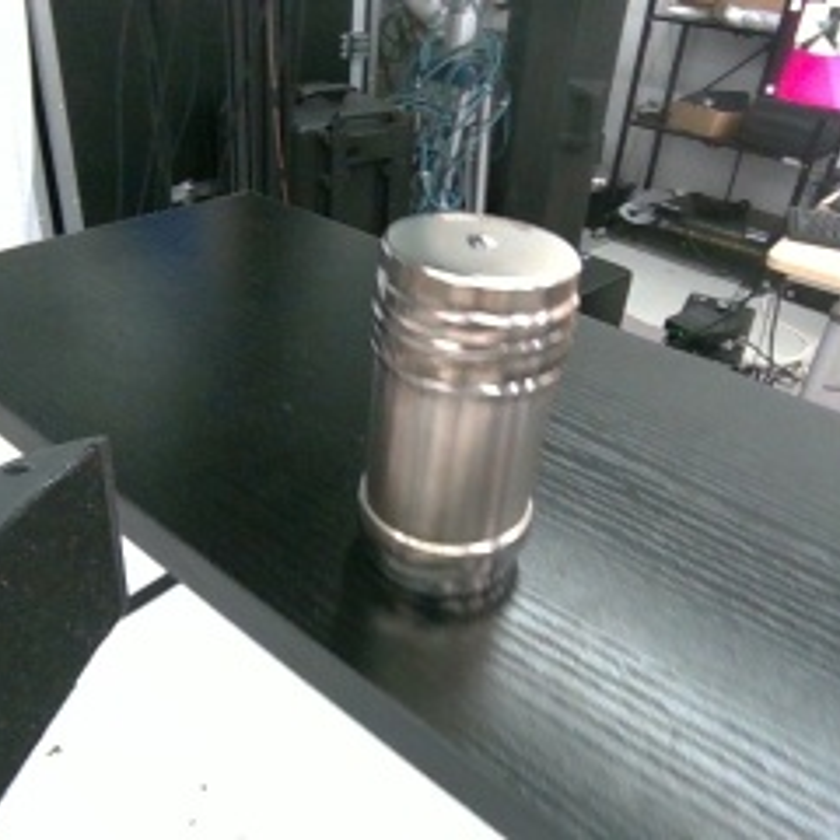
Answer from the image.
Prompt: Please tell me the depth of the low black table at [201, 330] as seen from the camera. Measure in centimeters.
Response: ~28 cm

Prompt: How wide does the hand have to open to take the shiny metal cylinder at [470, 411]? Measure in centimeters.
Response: ~4 cm

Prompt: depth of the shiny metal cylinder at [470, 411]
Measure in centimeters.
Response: ~15 cm

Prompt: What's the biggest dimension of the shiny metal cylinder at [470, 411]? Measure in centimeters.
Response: ~9 cm

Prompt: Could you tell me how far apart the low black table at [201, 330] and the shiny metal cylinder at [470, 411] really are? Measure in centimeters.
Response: ~16 cm

